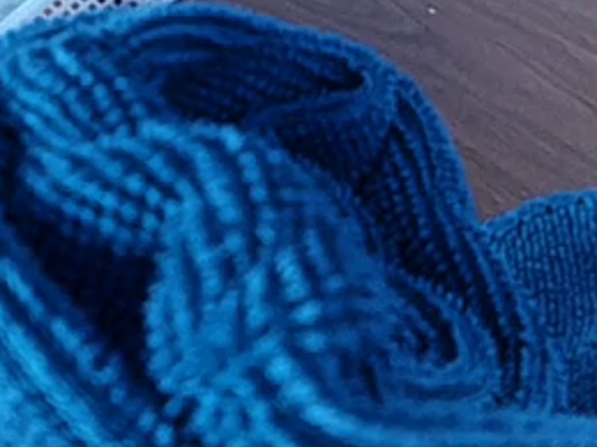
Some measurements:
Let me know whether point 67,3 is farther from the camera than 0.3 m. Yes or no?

Yes

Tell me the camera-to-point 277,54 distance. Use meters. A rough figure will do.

Roughly 0.07 m

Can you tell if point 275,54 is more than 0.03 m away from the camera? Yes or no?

Yes

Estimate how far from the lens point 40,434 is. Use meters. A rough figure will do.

Roughly 0.06 m

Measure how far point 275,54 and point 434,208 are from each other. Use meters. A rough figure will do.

Roughly 0.02 m

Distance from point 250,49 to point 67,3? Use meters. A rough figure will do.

Roughly 0.59 m

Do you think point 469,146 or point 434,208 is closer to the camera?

Point 434,208

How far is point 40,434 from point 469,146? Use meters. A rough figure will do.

Roughly 0.42 m

